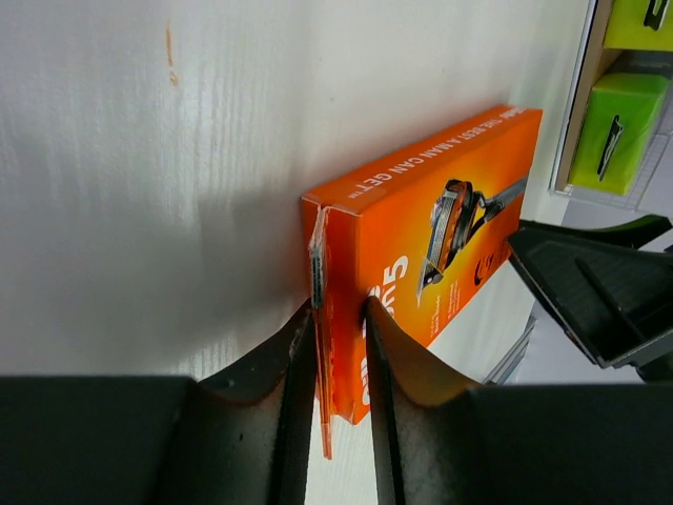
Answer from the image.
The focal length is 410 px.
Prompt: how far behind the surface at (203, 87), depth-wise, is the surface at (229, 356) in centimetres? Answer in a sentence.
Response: The surface at (229, 356) is farther by 3.7 centimeters.

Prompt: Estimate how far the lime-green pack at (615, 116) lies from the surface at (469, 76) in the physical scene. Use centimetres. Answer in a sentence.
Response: The distance is about 24.1 centimeters.

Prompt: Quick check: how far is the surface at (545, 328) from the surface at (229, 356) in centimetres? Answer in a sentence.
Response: That's roughly 67.9 centimeters.

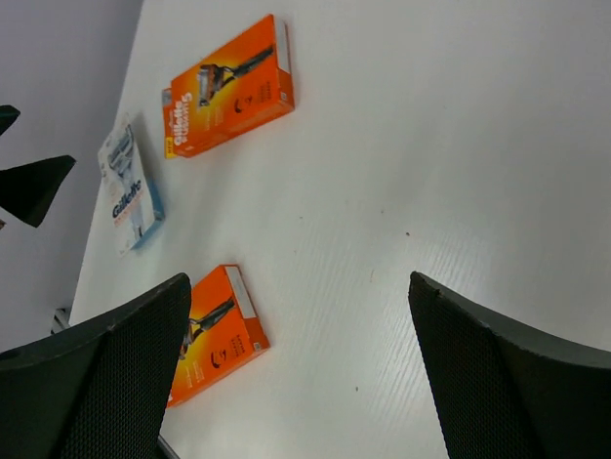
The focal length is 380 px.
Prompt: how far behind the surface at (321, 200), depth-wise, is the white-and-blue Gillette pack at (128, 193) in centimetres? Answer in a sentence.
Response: The white-and-blue Gillette pack at (128, 193) is farther by 17.5 centimeters.

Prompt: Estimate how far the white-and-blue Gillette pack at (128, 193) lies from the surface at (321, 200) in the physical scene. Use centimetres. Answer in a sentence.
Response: The distance is about 31.8 centimeters.

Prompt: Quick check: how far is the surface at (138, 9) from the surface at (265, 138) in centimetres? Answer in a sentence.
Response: That's roughly 43.4 centimeters.

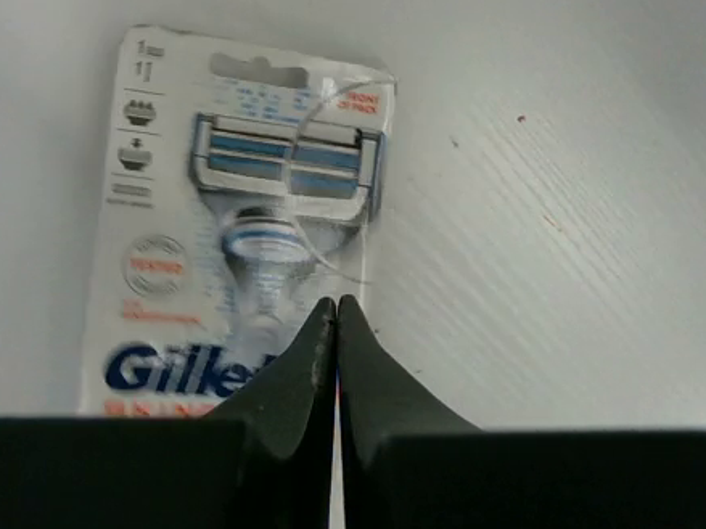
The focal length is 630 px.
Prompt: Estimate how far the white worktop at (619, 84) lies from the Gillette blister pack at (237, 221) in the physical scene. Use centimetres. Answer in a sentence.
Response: The distance is about 17.0 centimeters.

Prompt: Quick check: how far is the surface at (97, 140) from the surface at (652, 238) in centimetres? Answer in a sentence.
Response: That's roughly 23.8 centimeters.

